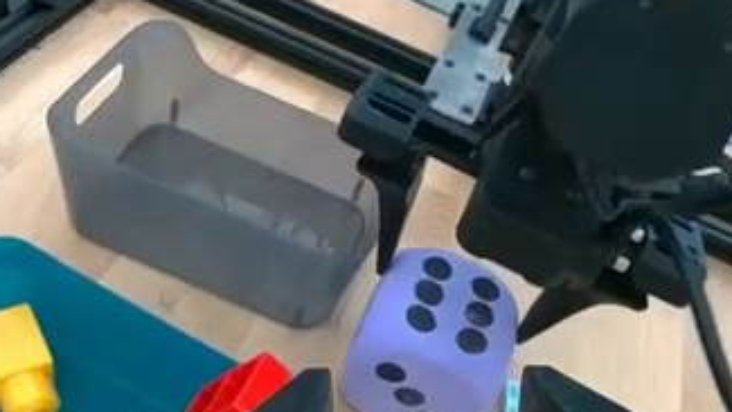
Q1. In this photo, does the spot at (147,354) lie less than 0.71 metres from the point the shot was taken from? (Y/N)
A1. Y

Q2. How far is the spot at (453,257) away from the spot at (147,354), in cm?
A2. 17.3 centimetres

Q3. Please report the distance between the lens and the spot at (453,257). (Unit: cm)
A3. 41.0 centimetres

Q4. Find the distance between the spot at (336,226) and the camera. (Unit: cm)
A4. 51.1 centimetres

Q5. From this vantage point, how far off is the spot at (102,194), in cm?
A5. 41.5 centimetres

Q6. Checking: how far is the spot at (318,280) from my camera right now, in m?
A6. 0.404 metres

